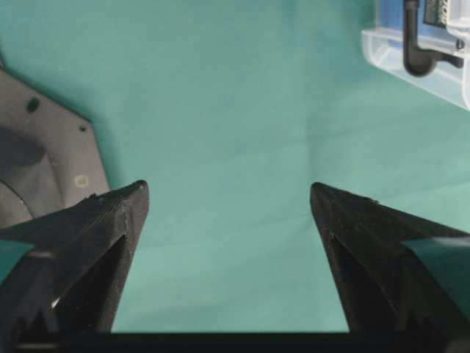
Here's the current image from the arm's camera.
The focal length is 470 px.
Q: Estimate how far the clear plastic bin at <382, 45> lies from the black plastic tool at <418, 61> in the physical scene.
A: 8 centimetres
